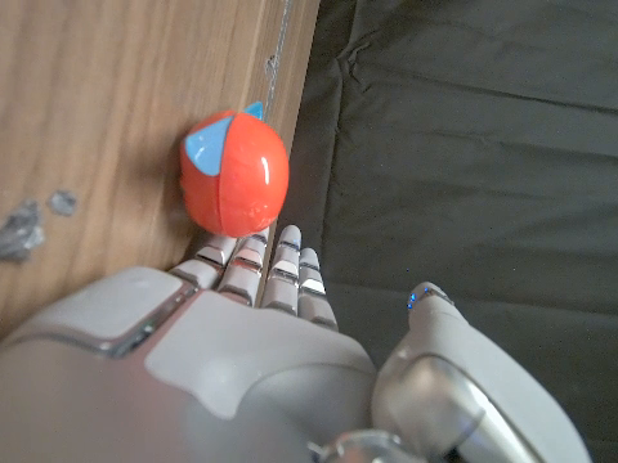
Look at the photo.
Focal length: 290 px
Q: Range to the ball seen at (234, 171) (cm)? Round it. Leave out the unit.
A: 11
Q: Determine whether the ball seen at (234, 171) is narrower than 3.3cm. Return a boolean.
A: false
